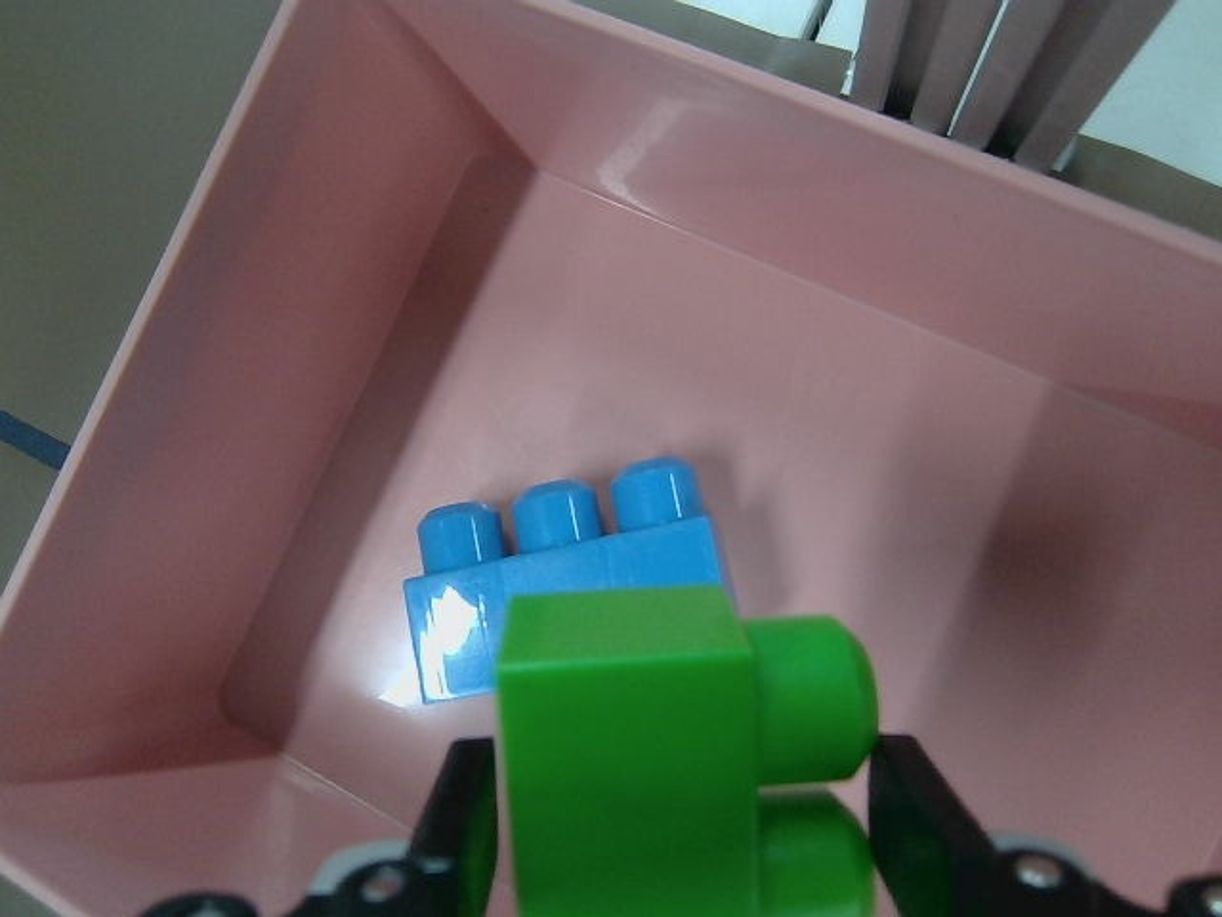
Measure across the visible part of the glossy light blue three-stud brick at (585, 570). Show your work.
True size: about 9.4 cm
Edges: (408, 612), (717, 540)
Apparent size = sqrt((717 - 408)^2 + (612 - 540)^2) = 317 px
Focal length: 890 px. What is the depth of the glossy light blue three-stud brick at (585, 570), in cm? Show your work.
Distance from the camera = focal length * true size / apparent size = 890 * 9.4 / 317 = 26.4 cm
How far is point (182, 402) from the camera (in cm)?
23.7
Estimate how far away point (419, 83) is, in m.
0.262
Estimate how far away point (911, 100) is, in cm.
24.7
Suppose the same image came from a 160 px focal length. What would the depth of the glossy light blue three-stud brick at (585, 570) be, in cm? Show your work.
Distance from the camera = focal length * true size / apparent size = 160 * 9.4 / 317 = 4.7 cm
